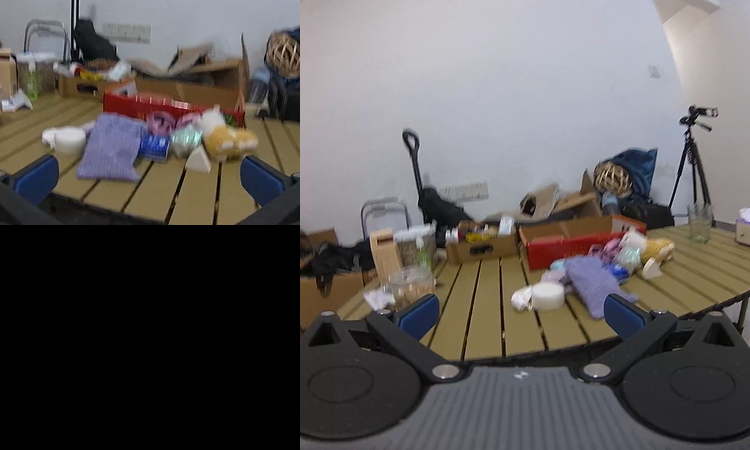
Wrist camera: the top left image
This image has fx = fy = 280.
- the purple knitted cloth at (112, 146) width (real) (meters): 0.09
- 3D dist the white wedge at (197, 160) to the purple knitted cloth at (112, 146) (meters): 0.14
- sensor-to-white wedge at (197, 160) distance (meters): 0.46
